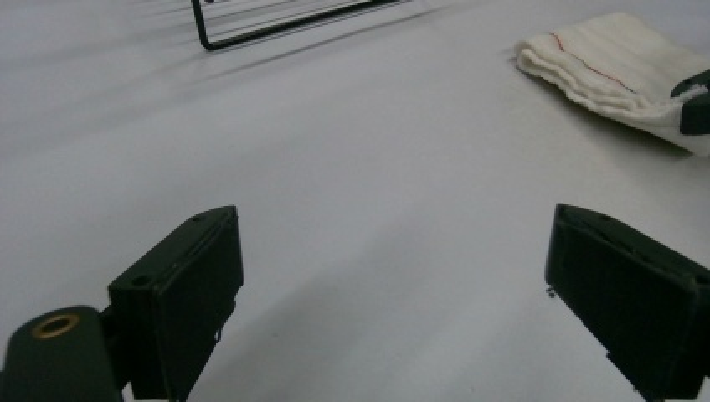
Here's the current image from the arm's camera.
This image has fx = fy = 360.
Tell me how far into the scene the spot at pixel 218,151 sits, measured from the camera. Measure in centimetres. Approximately 17.6 centimetres
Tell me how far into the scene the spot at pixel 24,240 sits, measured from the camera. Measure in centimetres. Approximately 13.5 centimetres
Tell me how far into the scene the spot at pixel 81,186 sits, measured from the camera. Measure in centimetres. Approximately 15.3 centimetres
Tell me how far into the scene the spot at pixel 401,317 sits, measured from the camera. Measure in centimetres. Approximately 14.1 centimetres
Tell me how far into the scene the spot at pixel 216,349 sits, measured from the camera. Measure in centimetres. Approximately 12.4 centimetres
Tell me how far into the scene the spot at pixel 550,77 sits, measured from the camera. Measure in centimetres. Approximately 24.7 centimetres
